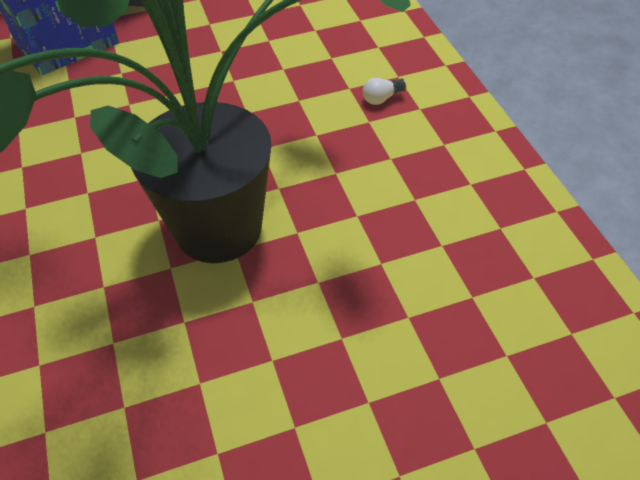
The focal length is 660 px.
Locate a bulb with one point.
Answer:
(382, 89)

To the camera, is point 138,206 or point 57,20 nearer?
point 138,206

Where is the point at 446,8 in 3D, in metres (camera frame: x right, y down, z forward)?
(0.331, -0.607, 1.723)

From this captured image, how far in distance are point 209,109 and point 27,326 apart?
190mm

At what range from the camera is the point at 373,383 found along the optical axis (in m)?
0.404

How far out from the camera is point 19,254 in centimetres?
47.2

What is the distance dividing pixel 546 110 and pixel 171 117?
1.210m

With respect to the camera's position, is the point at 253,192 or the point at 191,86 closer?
the point at 191,86

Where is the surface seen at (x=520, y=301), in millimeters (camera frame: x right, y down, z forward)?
(134, 41, 439)

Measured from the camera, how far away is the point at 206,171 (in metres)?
0.407

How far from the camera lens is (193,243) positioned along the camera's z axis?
0.441 meters

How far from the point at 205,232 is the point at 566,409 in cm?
24.7

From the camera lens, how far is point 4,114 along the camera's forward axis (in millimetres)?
294

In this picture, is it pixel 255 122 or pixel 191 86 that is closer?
pixel 191 86

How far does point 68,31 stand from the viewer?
1.931 feet

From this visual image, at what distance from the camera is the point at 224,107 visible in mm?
444

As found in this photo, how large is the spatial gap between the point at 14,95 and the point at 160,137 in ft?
0.267

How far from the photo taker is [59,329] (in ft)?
1.420
